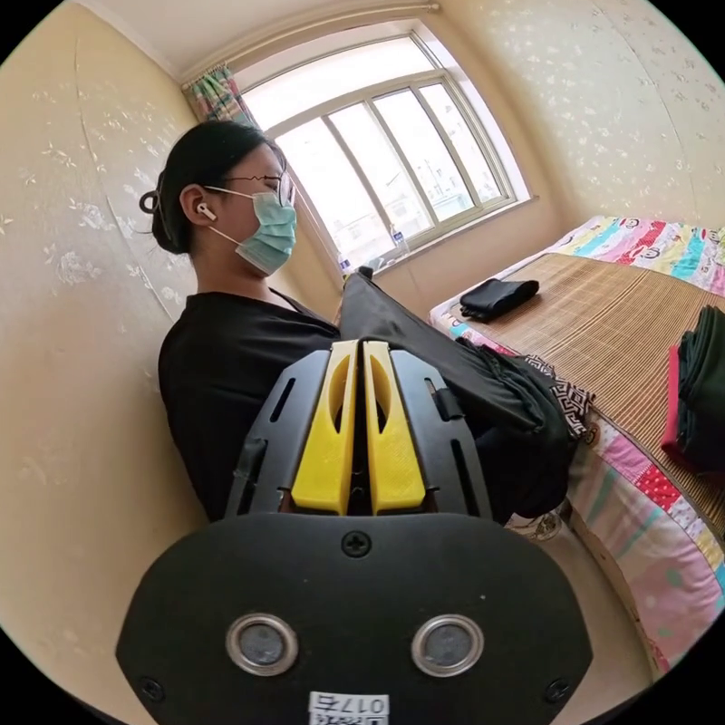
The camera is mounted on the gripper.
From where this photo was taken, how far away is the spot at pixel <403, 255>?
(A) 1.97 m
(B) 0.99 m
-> A
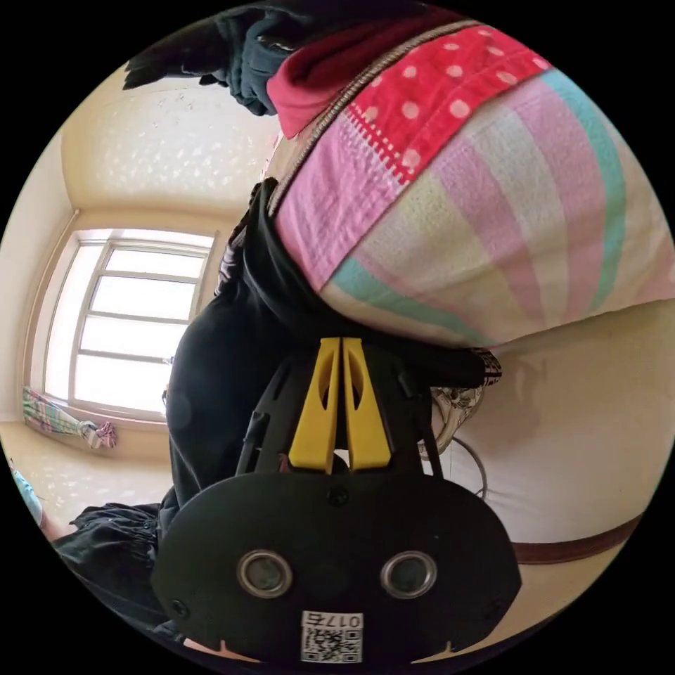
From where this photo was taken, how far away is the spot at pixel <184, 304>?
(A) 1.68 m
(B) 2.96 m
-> A
